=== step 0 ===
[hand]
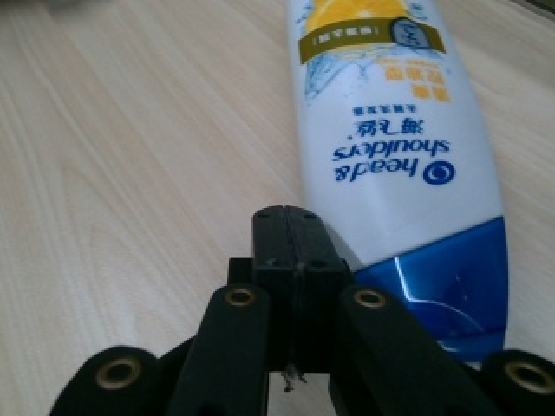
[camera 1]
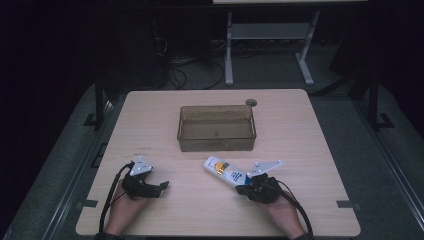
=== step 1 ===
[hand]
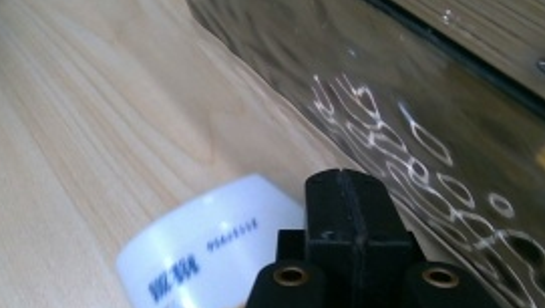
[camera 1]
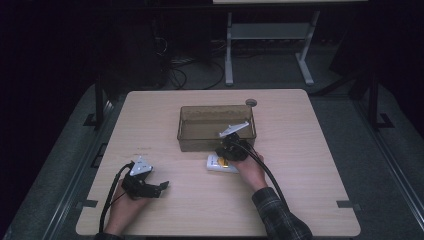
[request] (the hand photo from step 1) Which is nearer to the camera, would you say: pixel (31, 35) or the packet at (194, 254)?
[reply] The packet at (194, 254).
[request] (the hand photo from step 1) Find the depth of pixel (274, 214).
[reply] 11.7 cm.
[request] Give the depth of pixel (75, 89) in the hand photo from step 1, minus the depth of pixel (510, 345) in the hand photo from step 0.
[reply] 7.7 cm.
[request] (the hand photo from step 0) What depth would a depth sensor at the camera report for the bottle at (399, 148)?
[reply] 11.6 cm.
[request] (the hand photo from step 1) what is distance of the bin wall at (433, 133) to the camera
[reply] 9.7 cm.
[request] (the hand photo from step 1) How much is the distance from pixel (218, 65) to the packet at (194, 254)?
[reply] 9.7 cm.
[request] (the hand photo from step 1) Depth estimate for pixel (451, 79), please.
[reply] 7.9 cm.
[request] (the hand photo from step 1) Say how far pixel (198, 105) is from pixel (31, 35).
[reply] 9.9 cm.
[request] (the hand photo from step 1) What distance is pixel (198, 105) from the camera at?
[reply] 17.6 cm.
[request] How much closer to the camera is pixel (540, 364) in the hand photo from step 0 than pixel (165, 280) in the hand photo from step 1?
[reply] 4.9 cm.
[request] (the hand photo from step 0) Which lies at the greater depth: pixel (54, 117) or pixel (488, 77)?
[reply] Pixel (54, 117).
